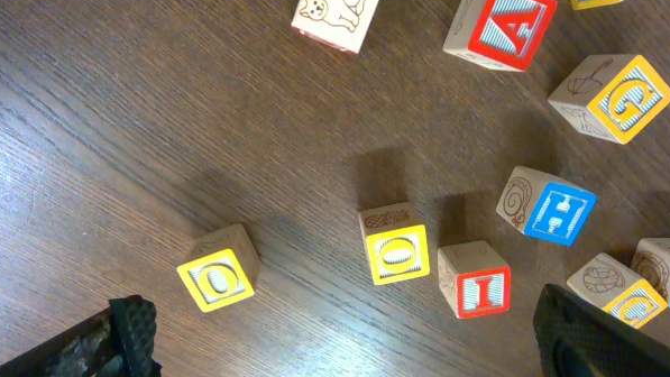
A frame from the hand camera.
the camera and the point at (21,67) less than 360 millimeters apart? Yes.
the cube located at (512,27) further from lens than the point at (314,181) No.
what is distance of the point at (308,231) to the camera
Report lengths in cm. About 21.6 centimeters.
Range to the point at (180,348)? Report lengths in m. 0.236 meters.
